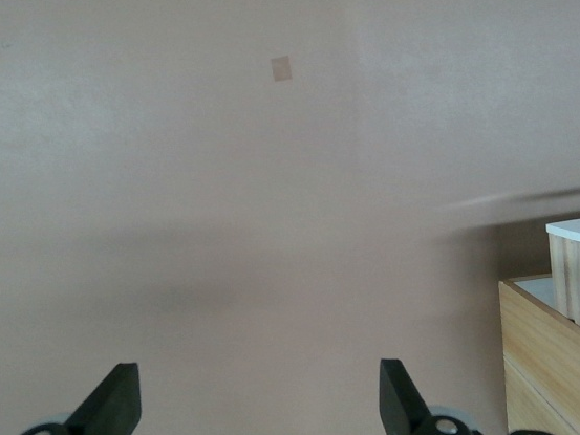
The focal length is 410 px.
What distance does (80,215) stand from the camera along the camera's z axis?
57.4cm

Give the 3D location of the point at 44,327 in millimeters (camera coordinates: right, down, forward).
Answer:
(-368, 165, 603)

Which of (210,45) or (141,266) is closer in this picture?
(210,45)

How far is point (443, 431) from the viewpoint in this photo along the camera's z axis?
10.2 centimetres

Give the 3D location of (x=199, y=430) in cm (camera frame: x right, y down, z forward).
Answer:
(-14.0, 32.9, 62.6)

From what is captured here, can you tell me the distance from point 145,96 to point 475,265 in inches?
20.14

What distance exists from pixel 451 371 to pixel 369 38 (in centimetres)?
48.5

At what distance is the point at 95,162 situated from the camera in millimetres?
560

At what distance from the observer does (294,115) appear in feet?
1.771

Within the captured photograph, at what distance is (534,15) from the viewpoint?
50.9 centimetres

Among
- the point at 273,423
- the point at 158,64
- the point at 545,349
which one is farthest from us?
the point at 273,423

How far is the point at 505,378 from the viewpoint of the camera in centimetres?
59.8

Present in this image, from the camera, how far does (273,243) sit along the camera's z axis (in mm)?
572

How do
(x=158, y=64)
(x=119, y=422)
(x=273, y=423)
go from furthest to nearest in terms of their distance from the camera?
(x=273, y=423)
(x=158, y=64)
(x=119, y=422)

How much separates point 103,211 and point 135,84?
0.597ft

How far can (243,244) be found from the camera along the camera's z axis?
22.59 inches

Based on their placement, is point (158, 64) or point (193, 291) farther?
point (193, 291)

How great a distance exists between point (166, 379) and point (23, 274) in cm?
26.2

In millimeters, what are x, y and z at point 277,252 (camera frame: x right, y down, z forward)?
(-18, 49, 574)

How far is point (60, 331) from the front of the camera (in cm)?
60.3

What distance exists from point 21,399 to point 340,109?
0.648m

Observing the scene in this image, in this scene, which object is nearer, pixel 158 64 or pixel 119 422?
pixel 119 422

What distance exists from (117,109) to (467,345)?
1.958 feet
